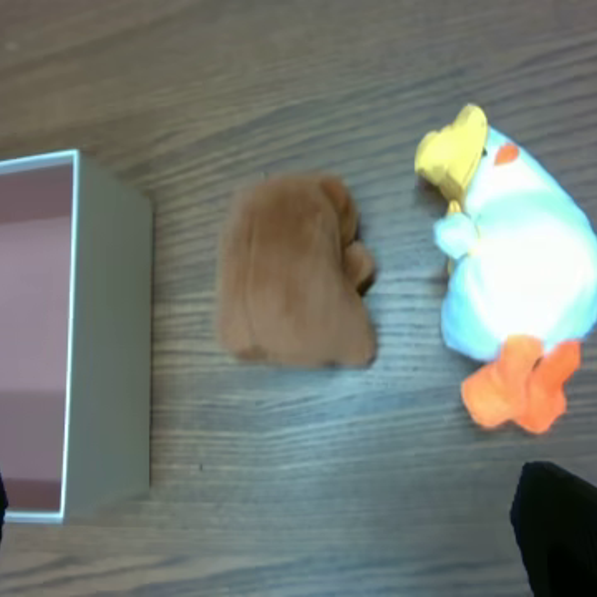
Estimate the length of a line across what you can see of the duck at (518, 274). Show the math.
Physical span ≈ 15.7 cm
Edge pixels: (495, 129), (545, 432)
Span in pixels = √((545 − 495)² + (432 − 129)²) = 307 px
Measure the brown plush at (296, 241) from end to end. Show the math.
Physical span ≈ 9.5 cm
Edge pixels: (296, 174), (296, 365)
Span in pixels = 365 − 174 = 191 px
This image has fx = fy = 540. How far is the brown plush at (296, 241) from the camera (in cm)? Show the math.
Depth = focal length × physical span / span in pixels = 540 × 9.5 / 191 = 26.9 cm
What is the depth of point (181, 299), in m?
0.358
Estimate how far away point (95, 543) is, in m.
0.346
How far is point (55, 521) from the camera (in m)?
0.255
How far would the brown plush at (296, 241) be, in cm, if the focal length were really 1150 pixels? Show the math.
Depth = focal length × physical span / span in pixels = 1150 × 9.5 / 191 = 57.2 cm
